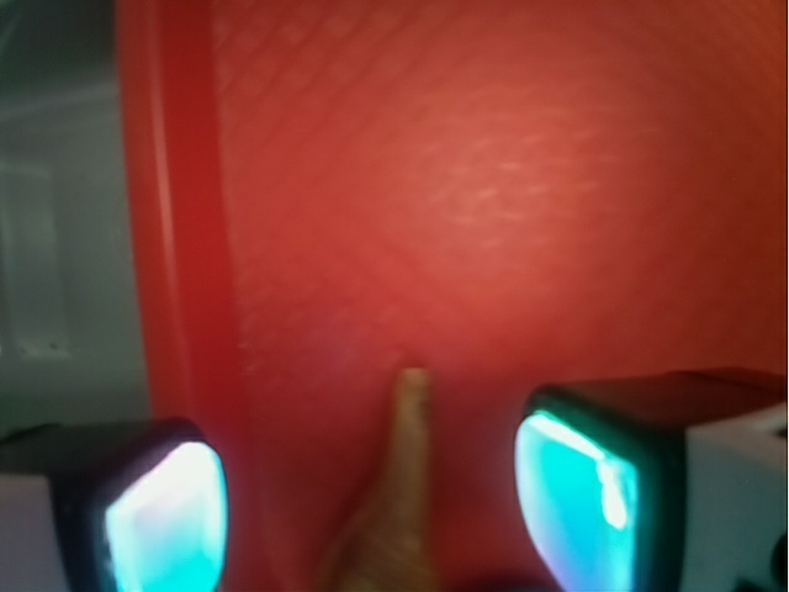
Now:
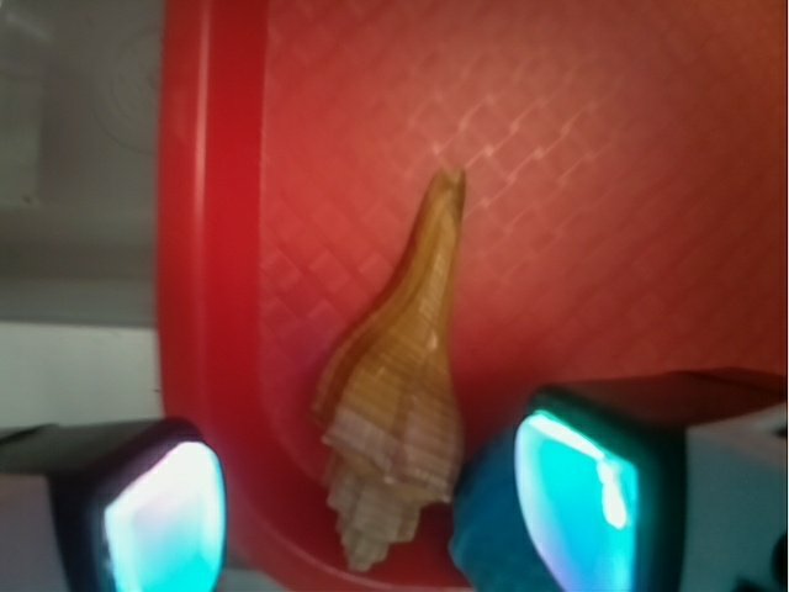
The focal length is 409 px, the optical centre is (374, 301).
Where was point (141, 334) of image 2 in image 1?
hidden
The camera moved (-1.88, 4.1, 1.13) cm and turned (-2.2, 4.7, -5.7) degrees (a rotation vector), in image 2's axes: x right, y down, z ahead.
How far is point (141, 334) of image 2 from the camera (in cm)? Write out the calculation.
In image 1: hidden, so can't triangulate
Depth by eye ≈ 11.7 cm
